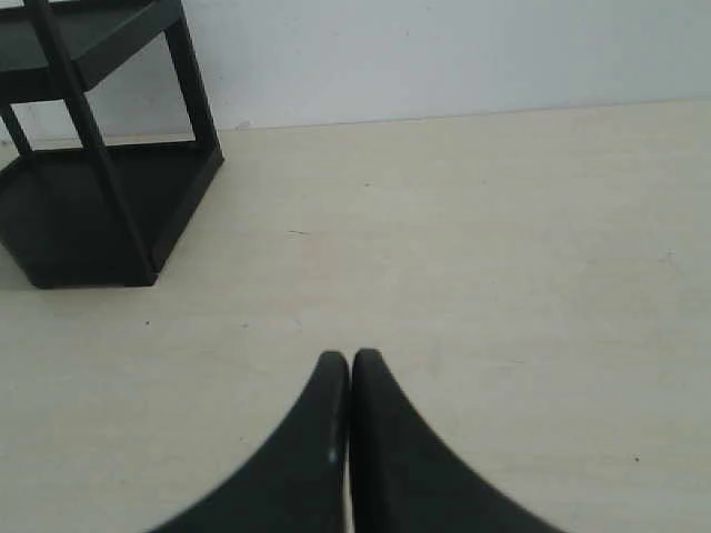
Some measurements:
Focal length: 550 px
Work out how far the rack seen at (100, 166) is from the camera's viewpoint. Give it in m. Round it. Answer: 0.40 m.
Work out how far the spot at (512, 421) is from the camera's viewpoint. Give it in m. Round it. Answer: 0.31 m.
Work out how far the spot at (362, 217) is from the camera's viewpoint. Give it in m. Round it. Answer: 0.51 m.
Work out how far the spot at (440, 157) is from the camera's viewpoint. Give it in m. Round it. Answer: 0.59 m.
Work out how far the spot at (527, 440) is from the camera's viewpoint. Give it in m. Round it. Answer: 0.30 m.
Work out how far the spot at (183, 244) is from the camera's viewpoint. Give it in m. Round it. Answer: 0.50 m.
